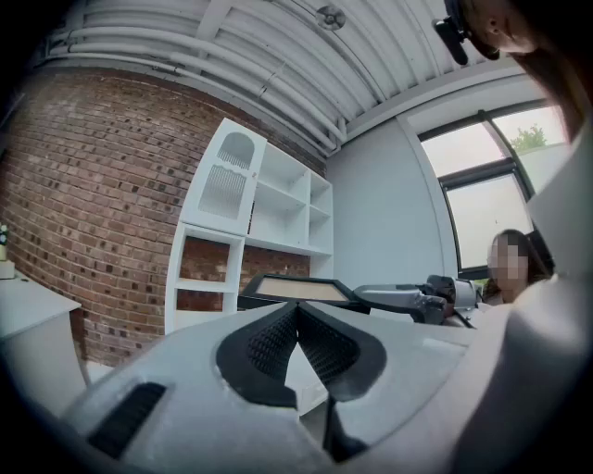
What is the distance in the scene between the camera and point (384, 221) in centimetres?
112.5

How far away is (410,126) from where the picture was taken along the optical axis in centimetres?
98.8

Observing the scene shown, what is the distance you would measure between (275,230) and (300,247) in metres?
0.28

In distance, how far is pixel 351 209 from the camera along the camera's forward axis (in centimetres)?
139.7

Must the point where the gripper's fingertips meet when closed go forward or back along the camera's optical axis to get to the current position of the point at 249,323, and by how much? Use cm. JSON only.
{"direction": "back", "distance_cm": 3.8}

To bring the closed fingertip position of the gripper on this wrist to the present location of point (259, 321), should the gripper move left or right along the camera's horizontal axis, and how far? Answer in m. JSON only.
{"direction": "left", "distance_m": 0.030}

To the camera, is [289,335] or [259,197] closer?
[289,335]

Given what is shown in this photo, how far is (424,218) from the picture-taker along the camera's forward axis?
876 millimetres

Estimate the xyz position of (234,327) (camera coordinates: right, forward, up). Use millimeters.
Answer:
(-35, 66, -52)

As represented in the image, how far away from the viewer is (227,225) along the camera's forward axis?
588mm

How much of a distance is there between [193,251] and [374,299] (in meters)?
0.92

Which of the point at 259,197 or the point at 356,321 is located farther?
the point at 259,197

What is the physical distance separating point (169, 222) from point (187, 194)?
0.34m

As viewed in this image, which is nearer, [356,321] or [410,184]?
[356,321]

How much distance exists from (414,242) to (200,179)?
1437 millimetres

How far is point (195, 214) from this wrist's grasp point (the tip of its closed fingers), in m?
0.60

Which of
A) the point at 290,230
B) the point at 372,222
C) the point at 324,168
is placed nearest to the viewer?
the point at 290,230

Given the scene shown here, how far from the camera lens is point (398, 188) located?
3.495 feet

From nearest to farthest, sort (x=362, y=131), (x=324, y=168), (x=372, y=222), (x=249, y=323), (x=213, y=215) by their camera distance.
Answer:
(x=249, y=323)
(x=213, y=215)
(x=372, y=222)
(x=362, y=131)
(x=324, y=168)

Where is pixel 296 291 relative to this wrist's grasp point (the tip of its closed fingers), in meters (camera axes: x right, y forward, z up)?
(-0.008, 0.072, -0.023)

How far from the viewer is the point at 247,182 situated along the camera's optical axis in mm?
683

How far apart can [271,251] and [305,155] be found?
1223mm

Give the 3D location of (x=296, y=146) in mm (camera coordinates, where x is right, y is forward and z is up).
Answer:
(0, 1484, 1040)

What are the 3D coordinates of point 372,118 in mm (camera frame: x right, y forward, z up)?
(856, 1192, 1313)

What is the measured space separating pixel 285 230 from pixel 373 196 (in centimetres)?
91.5

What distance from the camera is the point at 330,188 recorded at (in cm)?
123.6

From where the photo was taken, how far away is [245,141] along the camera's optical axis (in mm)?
719
